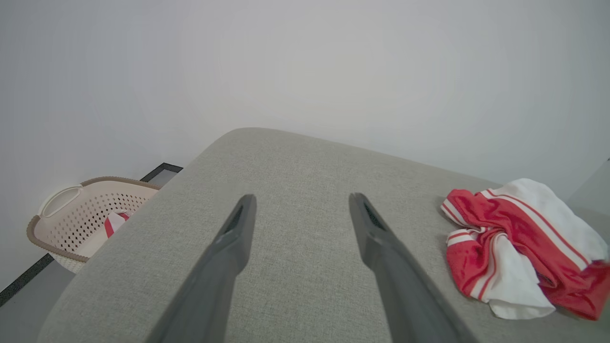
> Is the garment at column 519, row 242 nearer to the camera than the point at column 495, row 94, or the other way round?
It looks like the garment at column 519, row 242 is nearer.
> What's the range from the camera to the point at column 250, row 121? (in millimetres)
The camera is 730 millimetres from the point at column 250, row 121.
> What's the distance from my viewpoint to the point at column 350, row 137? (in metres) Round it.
Maybe 0.69 metres.
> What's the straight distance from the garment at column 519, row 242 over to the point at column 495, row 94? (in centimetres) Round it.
Around 44 centimetres.
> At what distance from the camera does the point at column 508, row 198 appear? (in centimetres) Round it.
31 centimetres or so.
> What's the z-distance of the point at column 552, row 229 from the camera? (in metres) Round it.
Looks like 0.27 metres.
